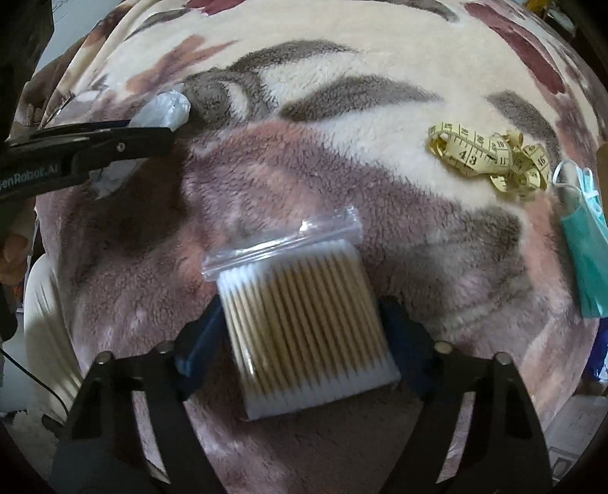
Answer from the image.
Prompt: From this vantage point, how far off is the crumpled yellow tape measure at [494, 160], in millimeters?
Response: 85mm

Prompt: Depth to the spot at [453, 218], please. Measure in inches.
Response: 3.9in

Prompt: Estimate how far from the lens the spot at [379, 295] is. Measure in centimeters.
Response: 10.1cm

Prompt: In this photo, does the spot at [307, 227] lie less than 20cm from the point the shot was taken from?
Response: yes

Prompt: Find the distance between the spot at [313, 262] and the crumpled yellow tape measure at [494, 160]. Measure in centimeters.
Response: 11.0cm

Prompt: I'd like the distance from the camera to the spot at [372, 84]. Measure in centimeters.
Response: 11.5cm

